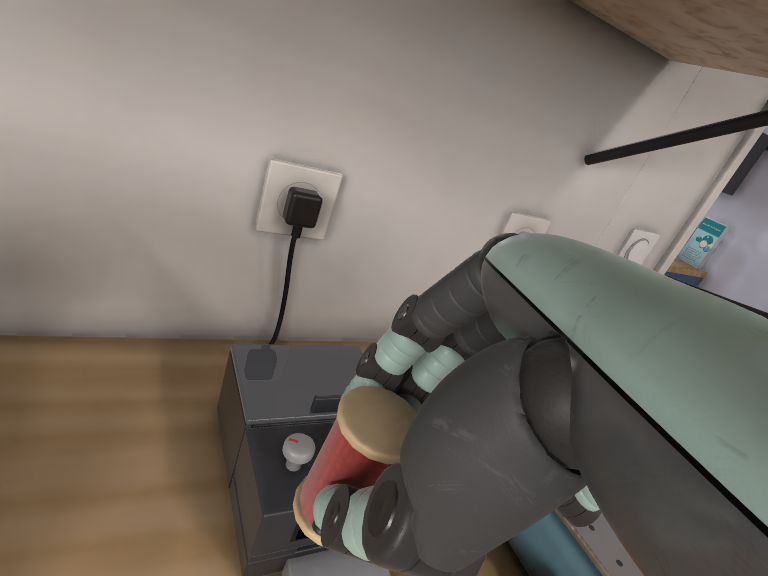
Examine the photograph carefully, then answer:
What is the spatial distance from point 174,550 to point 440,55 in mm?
525

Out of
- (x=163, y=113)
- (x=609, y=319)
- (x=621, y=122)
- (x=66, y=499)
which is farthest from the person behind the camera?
(x=621, y=122)

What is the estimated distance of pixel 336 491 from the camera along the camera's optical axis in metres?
0.132

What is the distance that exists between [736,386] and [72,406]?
1.666 feet

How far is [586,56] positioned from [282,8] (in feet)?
1.242

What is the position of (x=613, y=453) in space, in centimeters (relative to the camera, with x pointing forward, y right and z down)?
(5.7, 2.9, 2.1)

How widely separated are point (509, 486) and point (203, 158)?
458mm

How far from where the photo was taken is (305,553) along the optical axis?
0.355 m

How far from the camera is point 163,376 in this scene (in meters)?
0.490

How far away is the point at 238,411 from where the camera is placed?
0.391 m

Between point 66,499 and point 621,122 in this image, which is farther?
point 621,122

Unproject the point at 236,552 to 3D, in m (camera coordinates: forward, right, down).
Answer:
(0.359, -0.117, 0.210)

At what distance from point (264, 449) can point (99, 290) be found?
0.906 ft

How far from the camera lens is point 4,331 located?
467mm

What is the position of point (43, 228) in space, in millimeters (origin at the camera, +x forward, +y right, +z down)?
(430, -325, -57)

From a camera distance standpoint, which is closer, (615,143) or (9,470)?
(9,470)

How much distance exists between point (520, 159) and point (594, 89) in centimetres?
12.9

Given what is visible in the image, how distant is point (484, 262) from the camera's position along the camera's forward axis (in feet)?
0.390

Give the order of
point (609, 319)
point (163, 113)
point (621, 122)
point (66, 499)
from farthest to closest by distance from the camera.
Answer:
point (621, 122), point (163, 113), point (66, 499), point (609, 319)

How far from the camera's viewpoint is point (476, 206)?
623 mm

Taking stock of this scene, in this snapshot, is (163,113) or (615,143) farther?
(615,143)

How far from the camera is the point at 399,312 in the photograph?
6.48 inches

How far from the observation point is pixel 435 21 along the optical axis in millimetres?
468
